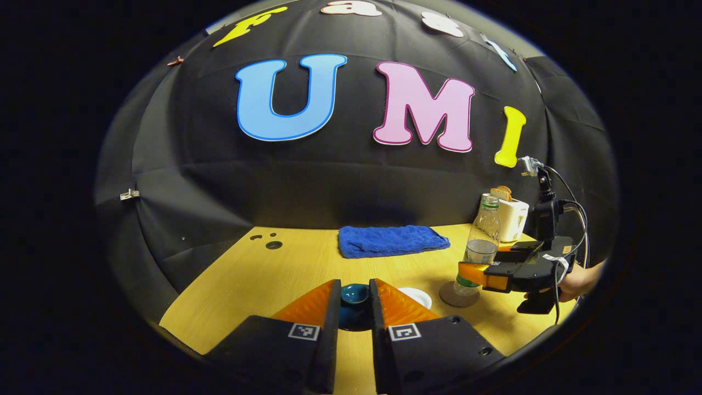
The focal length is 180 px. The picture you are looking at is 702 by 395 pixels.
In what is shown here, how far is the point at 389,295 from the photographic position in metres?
0.11

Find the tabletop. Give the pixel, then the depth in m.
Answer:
(285,274), 0.361 m

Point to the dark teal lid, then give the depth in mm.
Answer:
[354, 294], 121 mm

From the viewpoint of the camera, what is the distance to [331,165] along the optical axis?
492mm

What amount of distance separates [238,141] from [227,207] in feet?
0.88

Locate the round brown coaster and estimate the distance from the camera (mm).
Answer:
[453, 294], 284 mm

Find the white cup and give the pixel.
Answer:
(417, 297)

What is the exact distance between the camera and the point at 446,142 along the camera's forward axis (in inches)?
18.94

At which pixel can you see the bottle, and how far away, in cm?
(482, 242), 23.0 cm

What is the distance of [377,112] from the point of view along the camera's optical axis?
43.2cm

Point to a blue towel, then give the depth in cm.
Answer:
(390,240), 53.3 cm

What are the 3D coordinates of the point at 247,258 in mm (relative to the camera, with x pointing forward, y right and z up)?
(400, -296, -176)

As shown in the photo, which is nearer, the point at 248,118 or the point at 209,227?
the point at 248,118

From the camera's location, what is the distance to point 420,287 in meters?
0.33

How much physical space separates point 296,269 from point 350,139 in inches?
16.10

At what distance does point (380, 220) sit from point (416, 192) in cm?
16.4

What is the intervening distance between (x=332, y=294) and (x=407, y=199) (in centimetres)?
50.7

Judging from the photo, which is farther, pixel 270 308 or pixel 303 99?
pixel 303 99

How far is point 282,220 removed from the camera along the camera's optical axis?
1.935 feet

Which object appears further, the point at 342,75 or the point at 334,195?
the point at 334,195

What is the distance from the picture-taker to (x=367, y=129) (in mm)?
451

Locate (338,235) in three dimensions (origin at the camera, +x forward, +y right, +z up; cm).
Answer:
(59.0, -5.5, -13.1)

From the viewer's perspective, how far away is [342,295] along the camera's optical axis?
11.8 cm
